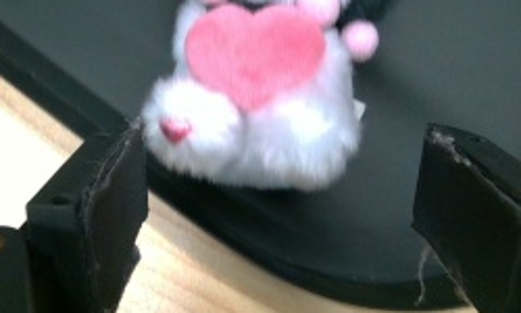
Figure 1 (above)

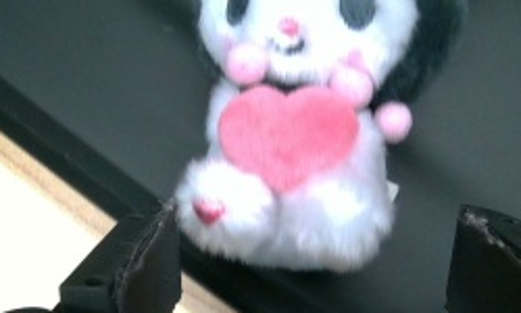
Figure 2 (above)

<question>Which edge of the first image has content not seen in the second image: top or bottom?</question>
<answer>bottom</answer>
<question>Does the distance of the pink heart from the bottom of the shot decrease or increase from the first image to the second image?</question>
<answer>decrease</answer>
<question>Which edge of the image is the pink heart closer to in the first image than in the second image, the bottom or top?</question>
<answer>top</answer>
